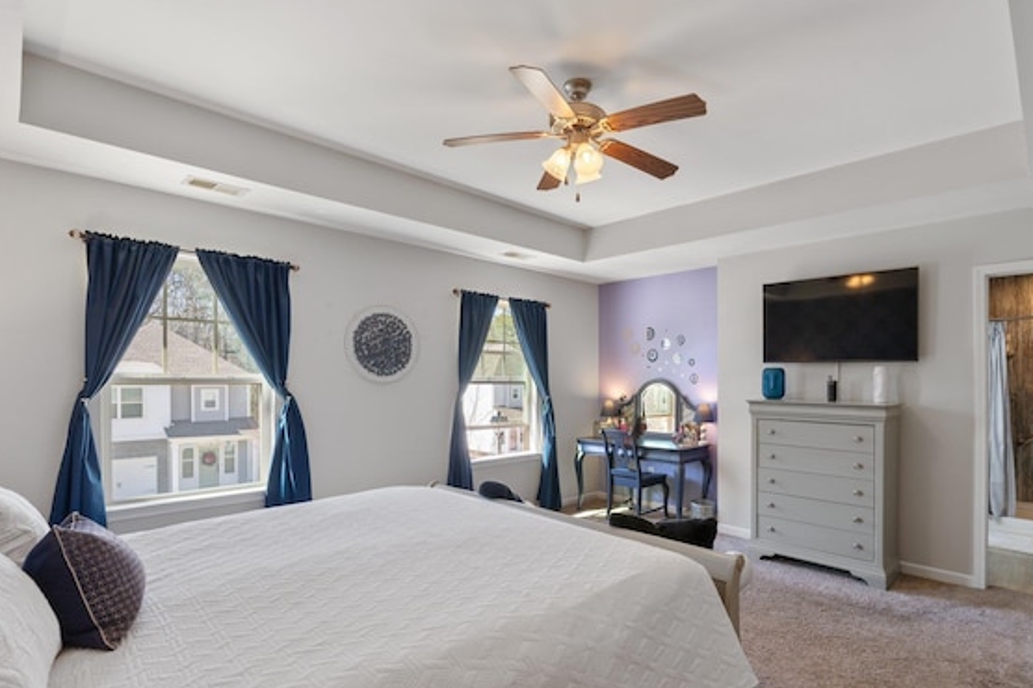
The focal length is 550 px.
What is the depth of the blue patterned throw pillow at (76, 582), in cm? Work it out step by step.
Edge pixels: (52, 525), (117, 648)
Real size ≈ 34.1 cm
Apparent size = sqrt((117 - 52)^2 + (648 - 525)^2) = 139 px
Distance = focal length * real size / apparent size = 550 * 34.1 / 139 = 134.9 cm
